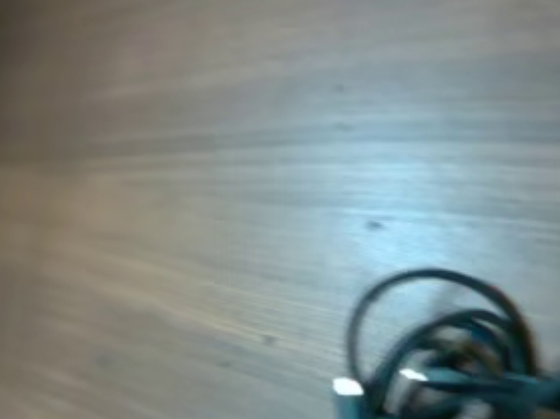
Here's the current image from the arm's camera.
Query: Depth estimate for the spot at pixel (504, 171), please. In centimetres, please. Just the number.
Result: 34.8
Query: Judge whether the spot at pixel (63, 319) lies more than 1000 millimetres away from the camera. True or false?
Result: false
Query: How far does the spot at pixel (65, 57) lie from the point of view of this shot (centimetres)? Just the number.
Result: 71.7
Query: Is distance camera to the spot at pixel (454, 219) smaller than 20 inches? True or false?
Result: true
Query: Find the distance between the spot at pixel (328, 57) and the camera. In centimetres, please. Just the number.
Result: 45.9
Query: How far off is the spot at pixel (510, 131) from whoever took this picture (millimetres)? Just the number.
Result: 352
